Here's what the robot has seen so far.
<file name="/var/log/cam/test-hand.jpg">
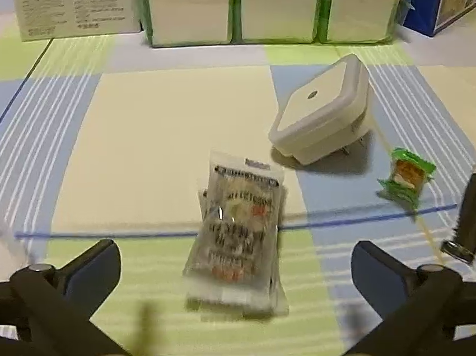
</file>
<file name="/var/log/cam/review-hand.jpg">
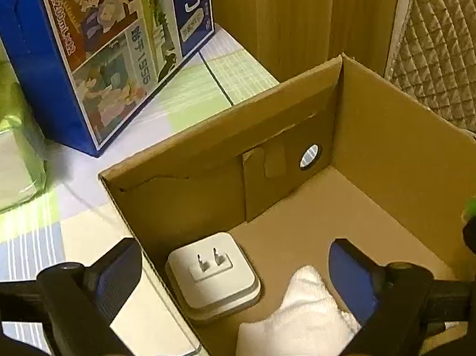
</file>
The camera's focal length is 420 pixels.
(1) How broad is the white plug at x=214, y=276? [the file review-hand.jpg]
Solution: 0.061 m
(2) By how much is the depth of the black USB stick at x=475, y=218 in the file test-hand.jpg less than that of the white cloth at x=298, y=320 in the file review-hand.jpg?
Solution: 0.038 m
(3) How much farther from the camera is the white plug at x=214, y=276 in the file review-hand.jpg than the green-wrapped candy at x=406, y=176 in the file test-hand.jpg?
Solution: 0.062 m
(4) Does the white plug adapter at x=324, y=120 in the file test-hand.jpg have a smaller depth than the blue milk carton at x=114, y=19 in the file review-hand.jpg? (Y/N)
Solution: Y
